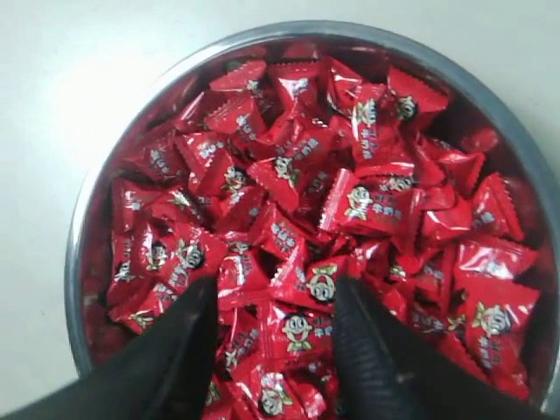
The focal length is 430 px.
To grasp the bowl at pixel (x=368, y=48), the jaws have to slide right.
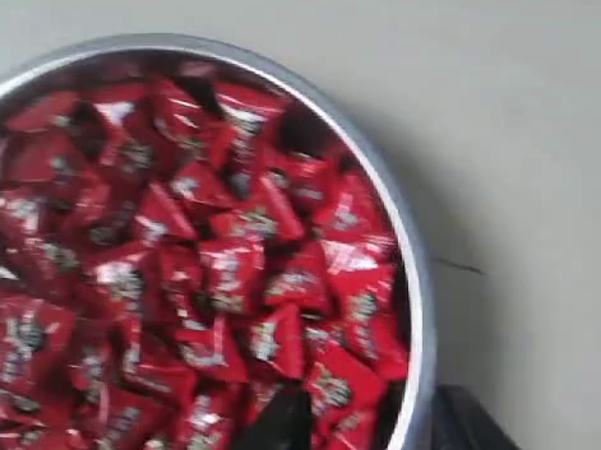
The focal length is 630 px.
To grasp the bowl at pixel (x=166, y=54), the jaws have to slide left.
